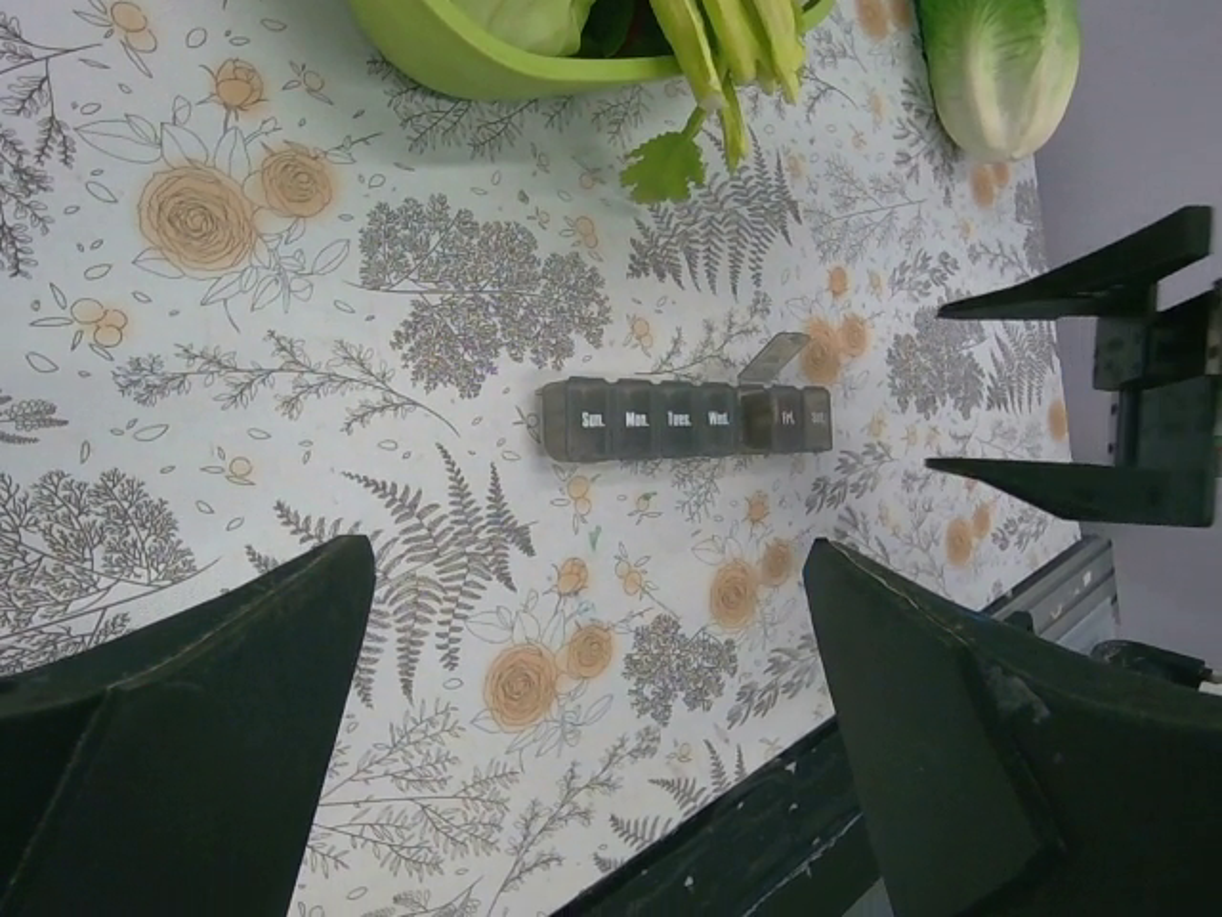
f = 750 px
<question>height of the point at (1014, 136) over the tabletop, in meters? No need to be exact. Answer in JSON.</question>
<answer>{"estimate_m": 0.06}</answer>
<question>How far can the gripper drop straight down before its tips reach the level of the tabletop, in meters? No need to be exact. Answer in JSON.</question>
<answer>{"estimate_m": 0.18}</answer>
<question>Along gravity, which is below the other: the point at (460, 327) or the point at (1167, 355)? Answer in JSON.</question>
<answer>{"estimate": "point at (460, 327)"}</answer>
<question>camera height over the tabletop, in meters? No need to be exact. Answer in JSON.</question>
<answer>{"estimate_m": 0.31}</answer>
